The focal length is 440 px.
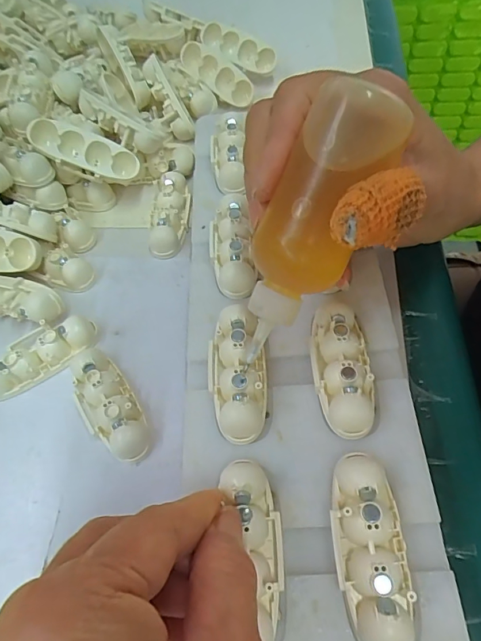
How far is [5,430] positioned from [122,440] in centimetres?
6.6

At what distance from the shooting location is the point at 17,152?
0.843 feet

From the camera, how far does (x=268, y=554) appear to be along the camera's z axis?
0.162 meters

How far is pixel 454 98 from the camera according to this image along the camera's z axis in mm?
1003

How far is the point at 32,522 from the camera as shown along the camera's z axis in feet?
0.638

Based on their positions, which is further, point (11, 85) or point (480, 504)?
point (11, 85)

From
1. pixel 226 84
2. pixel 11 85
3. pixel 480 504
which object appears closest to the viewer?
pixel 480 504

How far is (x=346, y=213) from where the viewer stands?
0.437 feet

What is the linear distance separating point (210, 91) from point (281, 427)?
256 mm

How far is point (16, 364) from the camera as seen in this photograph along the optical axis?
0.733 feet

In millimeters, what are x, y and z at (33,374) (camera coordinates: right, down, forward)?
(-107, 28, 225)

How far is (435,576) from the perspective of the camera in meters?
0.155

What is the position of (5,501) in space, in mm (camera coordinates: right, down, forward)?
(-108, 83, 200)

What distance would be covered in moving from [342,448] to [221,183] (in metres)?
0.164

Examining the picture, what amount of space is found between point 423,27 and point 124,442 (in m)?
1.065

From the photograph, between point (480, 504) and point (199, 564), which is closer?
point (199, 564)

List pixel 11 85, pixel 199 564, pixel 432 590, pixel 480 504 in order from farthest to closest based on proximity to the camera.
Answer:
pixel 11 85 → pixel 480 504 → pixel 432 590 → pixel 199 564

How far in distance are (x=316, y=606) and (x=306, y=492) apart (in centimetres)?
3.8

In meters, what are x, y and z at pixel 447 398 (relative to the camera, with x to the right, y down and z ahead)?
(0.098, 0.037, 0.208)

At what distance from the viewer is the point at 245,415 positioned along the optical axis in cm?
17.9

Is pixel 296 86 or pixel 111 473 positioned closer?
pixel 296 86

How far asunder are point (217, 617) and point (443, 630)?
0.292ft

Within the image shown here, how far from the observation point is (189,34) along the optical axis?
14.00 inches
